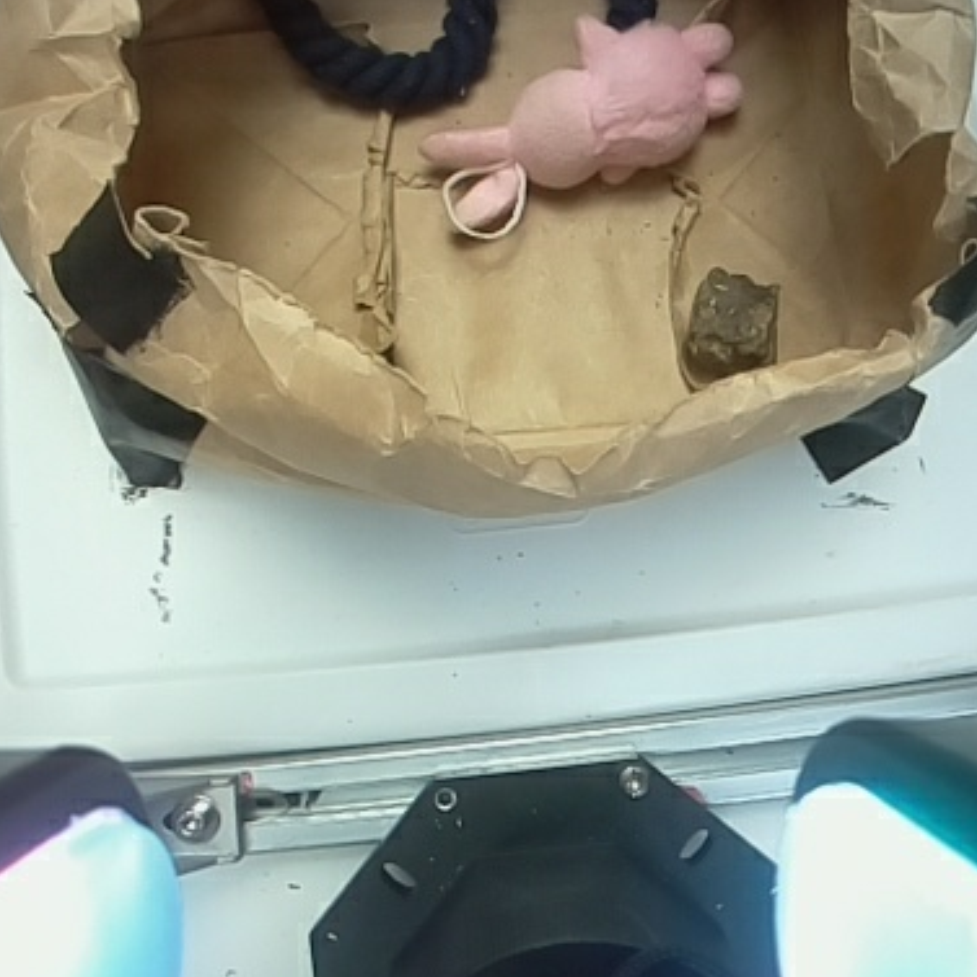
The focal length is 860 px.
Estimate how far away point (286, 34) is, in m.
0.289
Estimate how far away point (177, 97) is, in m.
0.308
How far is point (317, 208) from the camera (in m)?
0.303
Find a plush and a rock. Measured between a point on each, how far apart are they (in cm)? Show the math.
Plush: pixel (602, 107), depth: about 26.6 cm
Rock: pixel (729, 325), depth: about 27.6 cm
Difference in the image plane: about 7.9 cm
Depth difference = 27.6 - 26.6 = 1.0 cm
Total distance = sqrt(difference in the image plane^2 + depth difference^2) = sqrt(7.9^2 + 1.0^2) = 8.0 cm
